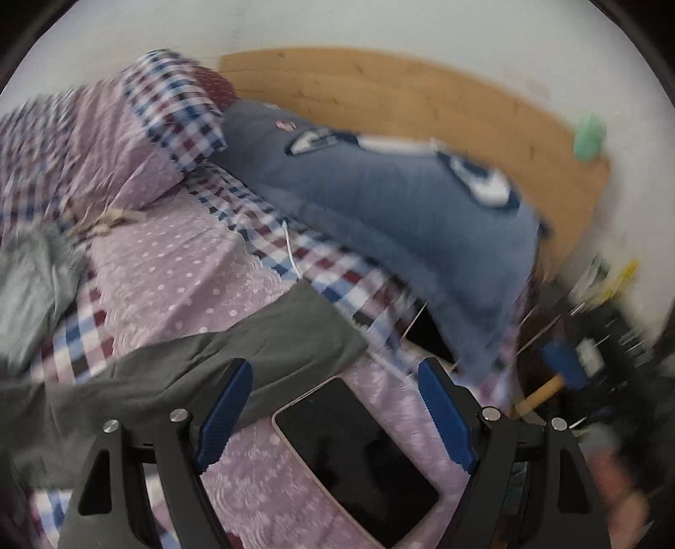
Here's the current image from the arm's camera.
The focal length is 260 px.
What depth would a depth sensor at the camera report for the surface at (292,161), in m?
0.469 m
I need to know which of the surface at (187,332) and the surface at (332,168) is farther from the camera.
the surface at (332,168)
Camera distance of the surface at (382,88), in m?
0.518 m
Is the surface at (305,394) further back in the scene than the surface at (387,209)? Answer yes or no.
no
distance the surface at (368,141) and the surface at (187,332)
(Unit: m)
0.433 m
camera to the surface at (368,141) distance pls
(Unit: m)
0.425 m
